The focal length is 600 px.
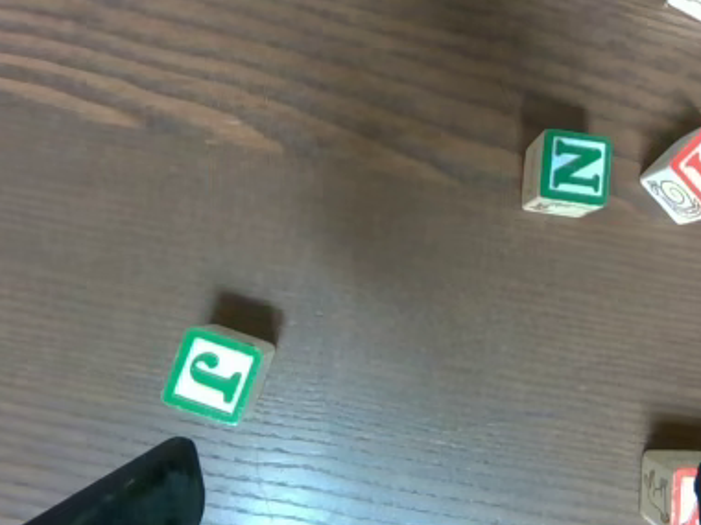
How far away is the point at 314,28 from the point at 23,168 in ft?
0.45

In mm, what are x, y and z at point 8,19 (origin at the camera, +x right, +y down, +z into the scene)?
(-143, -104, 279)

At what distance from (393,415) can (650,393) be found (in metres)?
0.12

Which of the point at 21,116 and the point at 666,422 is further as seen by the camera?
the point at 21,116

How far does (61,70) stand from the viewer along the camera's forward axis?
27.6 cm

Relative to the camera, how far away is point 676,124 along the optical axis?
261mm

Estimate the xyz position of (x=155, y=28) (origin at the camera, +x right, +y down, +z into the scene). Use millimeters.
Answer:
(-83, -102, 276)

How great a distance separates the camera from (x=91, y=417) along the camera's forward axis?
26.5 centimetres

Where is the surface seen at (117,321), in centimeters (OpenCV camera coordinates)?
(-9.5, 2.5, 26.8)

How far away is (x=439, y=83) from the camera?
0.27 m

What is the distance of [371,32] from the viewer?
27.1 centimetres

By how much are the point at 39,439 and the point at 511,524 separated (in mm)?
200

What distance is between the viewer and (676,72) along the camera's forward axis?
26.3cm

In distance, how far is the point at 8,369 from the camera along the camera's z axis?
10.56 inches

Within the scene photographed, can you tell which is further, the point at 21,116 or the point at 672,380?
the point at 21,116

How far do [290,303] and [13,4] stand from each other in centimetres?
17.4

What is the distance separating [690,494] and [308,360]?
0.17m

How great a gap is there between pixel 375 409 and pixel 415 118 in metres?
0.13

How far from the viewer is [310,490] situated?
0.26 m

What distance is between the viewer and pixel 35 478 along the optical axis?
0.27 meters
